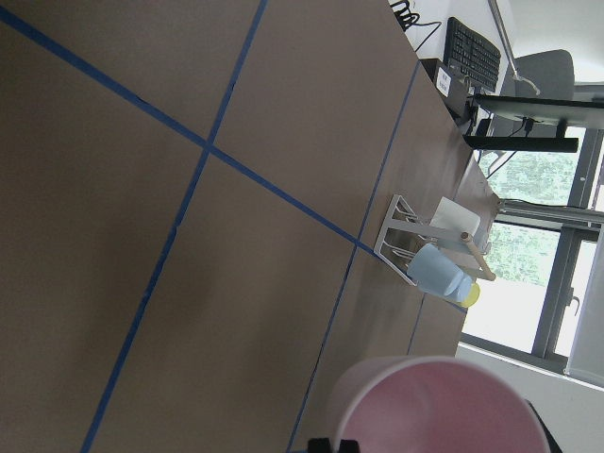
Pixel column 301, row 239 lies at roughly 69 cm from the camera.
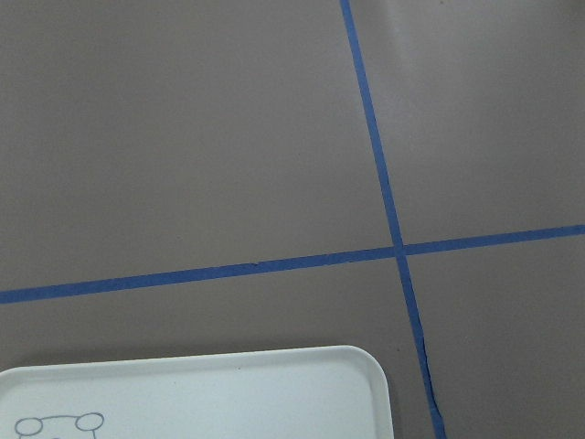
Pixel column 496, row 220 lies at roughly 42 cm from the camera.
